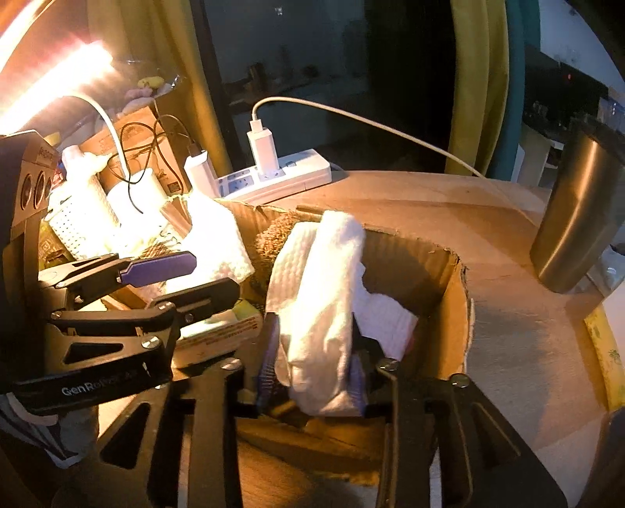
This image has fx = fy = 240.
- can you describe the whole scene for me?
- black robot grippers are reaching over a wooden table, and one is holding a white cloth above an open cardboard box. a bright lamp lights up a cluttered left side, with a power strip and chargers at the back and a metal tumbler on the right. behind the table there's a dark window with yellowish curtains.
- Which one is farther, camera-wise: the surface at x=418, y=214 or the surface at x=145, y=358?
- The surface at x=418, y=214
- So how far away from us is the surface at x=411, y=203 in this picture?
- ~0.263 metres
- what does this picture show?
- a robot gripper holding a folded white cloth over a cardboard box on a wooden table.
- Tell me: the surface at x=199, y=214 or the surface at x=304, y=199, which is nearer the camera?
- The surface at x=199, y=214
- what is distance of the cardboard box seen at x=457, y=313 to the camera
- ~0.105 metres
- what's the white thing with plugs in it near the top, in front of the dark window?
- a power strip
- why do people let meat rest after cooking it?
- resting helps the meat hold onto its juices when you cut it.
